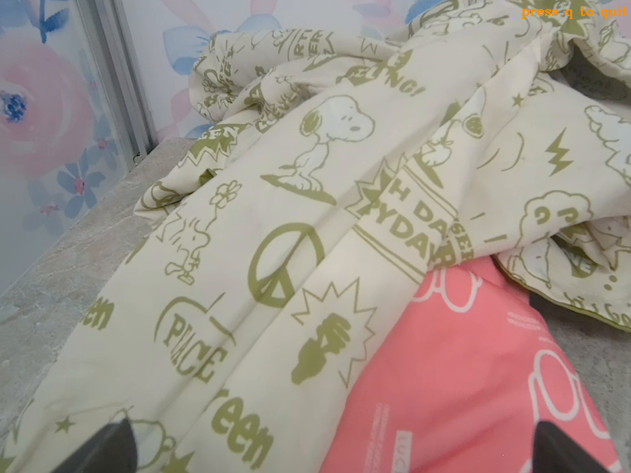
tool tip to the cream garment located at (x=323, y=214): 75 millimeters
